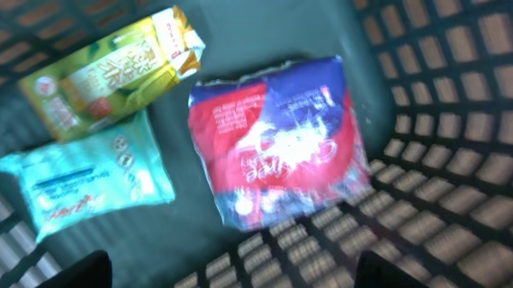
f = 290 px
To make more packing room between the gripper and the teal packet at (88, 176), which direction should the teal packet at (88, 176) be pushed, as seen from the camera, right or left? left
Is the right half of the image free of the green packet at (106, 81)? yes
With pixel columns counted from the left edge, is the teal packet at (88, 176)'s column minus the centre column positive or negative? negative
